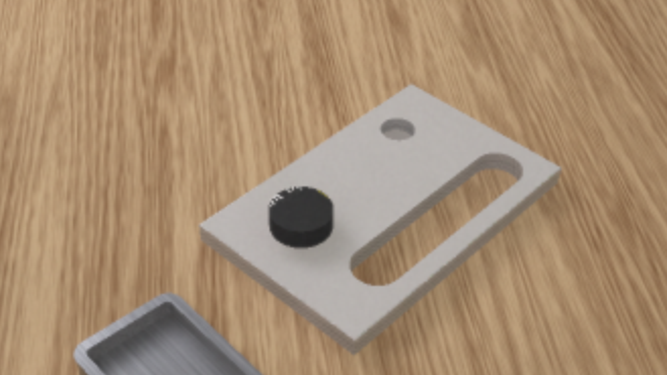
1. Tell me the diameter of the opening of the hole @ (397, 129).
~0.7 inches
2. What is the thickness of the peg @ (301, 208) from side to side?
~1.1 inches
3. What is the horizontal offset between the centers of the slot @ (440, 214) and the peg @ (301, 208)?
~2.4 inches
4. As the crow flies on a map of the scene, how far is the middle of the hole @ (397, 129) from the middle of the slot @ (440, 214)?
~2.4 inches
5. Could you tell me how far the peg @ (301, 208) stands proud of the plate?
~0.4 inches
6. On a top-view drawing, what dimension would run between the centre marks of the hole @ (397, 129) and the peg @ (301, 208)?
~3.2 inches
